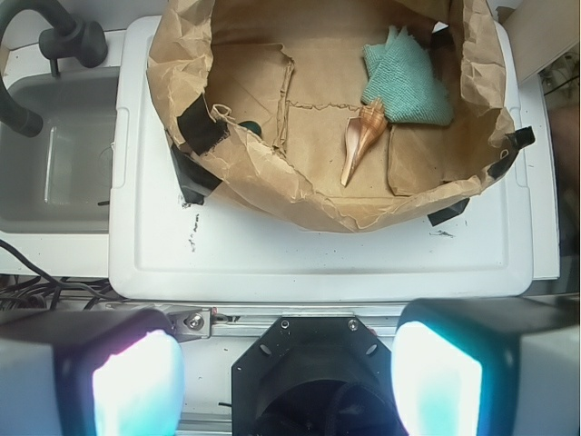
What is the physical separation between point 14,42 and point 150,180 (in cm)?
25.9

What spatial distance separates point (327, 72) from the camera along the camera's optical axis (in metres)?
0.290

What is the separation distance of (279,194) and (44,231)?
0.269 m

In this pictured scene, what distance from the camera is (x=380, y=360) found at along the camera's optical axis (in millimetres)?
240

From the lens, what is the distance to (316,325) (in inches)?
10.20

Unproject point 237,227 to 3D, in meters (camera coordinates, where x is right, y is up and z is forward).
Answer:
(-0.036, -0.005, 0.279)

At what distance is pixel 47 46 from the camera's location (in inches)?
11.08

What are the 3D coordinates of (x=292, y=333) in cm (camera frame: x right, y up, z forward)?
(1.4, -9.5, 25.5)

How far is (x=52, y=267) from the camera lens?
0.284 m

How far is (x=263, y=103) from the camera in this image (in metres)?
0.286

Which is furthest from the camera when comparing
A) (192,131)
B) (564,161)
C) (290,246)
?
(564,161)

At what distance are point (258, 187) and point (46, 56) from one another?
30.7 cm

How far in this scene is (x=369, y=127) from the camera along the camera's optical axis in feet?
0.860

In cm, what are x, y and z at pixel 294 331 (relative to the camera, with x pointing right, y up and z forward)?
(1.6, -9.4, 25.6)

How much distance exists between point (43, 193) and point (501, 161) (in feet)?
1.366

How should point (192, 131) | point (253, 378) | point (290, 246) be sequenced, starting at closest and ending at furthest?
point (192, 131), point (253, 378), point (290, 246)

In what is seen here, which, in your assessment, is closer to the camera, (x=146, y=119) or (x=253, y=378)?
(x=253, y=378)

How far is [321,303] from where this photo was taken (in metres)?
0.274

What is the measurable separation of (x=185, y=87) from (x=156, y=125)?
0.419ft

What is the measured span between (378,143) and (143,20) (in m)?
0.272

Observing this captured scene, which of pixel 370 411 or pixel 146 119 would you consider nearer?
pixel 370 411

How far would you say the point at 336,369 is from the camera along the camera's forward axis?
19.7 centimetres

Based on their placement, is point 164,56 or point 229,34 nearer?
point 164,56
